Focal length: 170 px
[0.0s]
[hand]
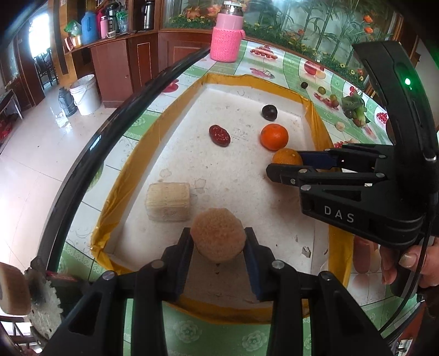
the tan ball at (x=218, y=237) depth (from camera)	102 mm.
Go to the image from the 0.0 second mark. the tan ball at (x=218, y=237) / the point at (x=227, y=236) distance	6 mm.
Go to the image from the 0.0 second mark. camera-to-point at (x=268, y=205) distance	161 mm.
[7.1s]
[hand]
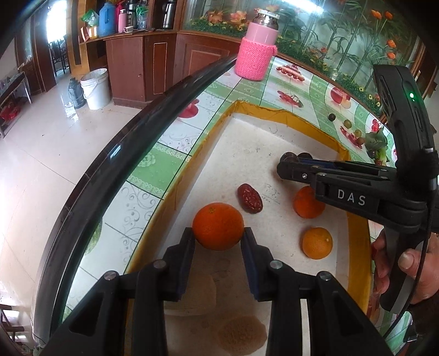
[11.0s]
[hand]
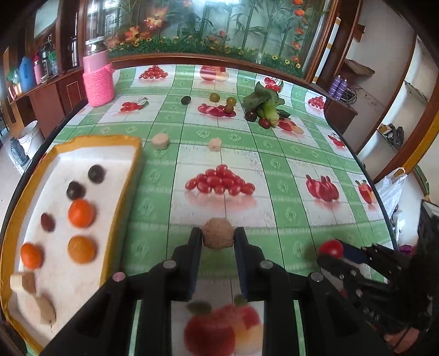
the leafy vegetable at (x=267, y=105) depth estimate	342 mm.
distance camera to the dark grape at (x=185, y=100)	343 mm.
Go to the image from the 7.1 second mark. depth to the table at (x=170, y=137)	187 mm.
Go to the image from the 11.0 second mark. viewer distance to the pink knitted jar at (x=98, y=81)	259 mm.
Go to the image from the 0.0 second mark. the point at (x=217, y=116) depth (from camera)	218 mm.
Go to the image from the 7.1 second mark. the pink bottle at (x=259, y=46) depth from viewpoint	251 mm.
